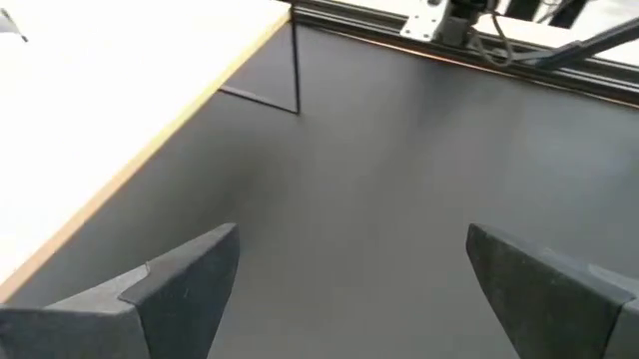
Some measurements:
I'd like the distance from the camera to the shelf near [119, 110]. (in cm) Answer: Depth: 25.2 centimetres.
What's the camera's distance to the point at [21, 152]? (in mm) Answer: Its depth is about 227 millimetres.
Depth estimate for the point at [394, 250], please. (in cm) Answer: Roughly 33.5 centimetres from the viewpoint.
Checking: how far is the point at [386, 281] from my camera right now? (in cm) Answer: Estimated at 31.6 centimetres.
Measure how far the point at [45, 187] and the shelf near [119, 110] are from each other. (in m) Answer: My estimate is 0.077 metres.
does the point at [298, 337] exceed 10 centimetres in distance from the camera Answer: yep
